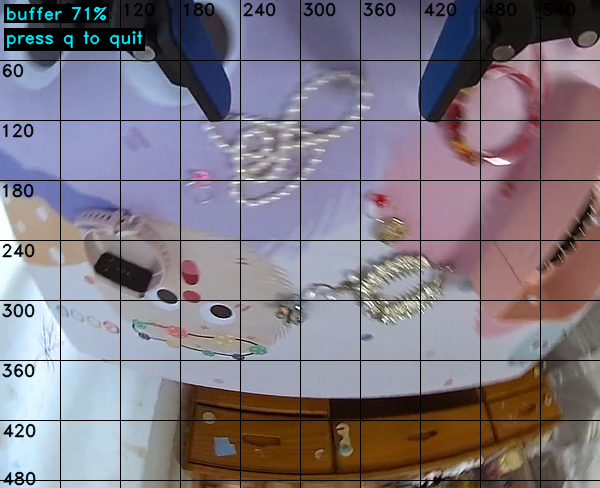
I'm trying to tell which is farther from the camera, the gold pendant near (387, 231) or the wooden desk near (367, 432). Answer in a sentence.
From the camera's viewpoint, the farther of the gold pendant near (387, 231) and the wooden desk near (367, 432) is the wooden desk.
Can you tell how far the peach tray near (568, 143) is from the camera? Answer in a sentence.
The peach tray near (568, 143) lies at roughly 136 millimetres from the camera.
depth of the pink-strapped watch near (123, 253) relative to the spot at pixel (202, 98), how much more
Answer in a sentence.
Depth-wise, the pink-strapped watch near (123, 253) exceeds the spot at pixel (202, 98) by 114 millimetres.
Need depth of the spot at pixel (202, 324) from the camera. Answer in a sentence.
The camera is separated from the spot at pixel (202, 324) by 259 millimetres.
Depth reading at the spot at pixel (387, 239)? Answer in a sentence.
The spot at pixel (387, 239) sits 194 millimetres from the camera.
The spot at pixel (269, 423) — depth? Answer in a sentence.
From the viewpoint of this photo, the spot at pixel (269, 423) is 678 millimetres away.
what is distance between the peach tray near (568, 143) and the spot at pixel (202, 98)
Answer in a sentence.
The peach tray near (568, 143) and the spot at pixel (202, 98) sit about 205 millimetres from each other.
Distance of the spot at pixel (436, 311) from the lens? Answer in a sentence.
The spot at pixel (436, 311) sits 252 millimetres from the camera.
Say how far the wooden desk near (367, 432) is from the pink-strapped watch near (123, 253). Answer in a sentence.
The segment joining the wooden desk near (367, 432) and the pink-strapped watch near (123, 253) has a length of 735 millimetres.
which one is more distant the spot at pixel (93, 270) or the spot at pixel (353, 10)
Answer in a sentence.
Between the spot at pixel (353, 10) and the spot at pixel (93, 270), the one that lies farther from the camera is the spot at pixel (93, 270).
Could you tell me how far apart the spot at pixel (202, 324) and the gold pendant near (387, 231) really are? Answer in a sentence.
The gold pendant near (387, 231) lies at a distance from the spot at pixel (202, 324) of about 173 millimetres.
